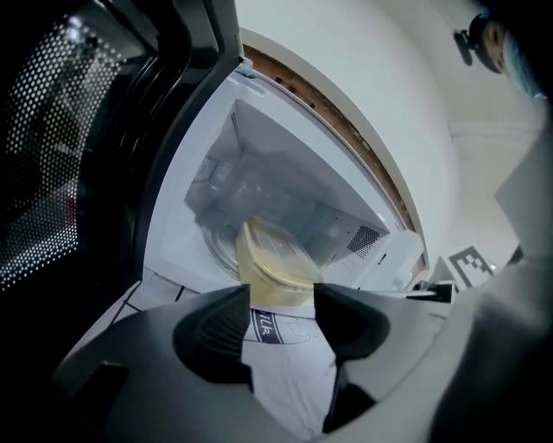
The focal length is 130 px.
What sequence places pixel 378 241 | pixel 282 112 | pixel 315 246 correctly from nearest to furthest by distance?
pixel 282 112, pixel 378 241, pixel 315 246

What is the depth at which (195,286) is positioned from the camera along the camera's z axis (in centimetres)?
13.6

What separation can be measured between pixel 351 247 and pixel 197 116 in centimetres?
30.0

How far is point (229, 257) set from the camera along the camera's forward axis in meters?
0.177

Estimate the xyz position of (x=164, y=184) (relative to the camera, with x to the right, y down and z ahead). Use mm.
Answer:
(-95, -31, 87)

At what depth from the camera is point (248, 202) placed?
388mm

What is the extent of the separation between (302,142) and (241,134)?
0.398 feet

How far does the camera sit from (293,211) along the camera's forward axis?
0.426 meters

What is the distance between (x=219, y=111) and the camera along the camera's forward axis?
0.087 m

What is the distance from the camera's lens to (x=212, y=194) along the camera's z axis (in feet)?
1.043

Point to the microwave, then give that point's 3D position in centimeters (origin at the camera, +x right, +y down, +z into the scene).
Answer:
[258,164], at (-5.5, -16.4, 35.8)

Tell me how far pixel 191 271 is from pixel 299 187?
1.170 ft

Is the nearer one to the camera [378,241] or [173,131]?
[173,131]

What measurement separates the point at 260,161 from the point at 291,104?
27.1 cm

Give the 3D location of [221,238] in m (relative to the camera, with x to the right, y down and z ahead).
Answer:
(-0.098, 0.029, 0.216)

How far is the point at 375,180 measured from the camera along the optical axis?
0.138 m

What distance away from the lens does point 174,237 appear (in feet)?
0.409

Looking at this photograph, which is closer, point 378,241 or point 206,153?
point 206,153
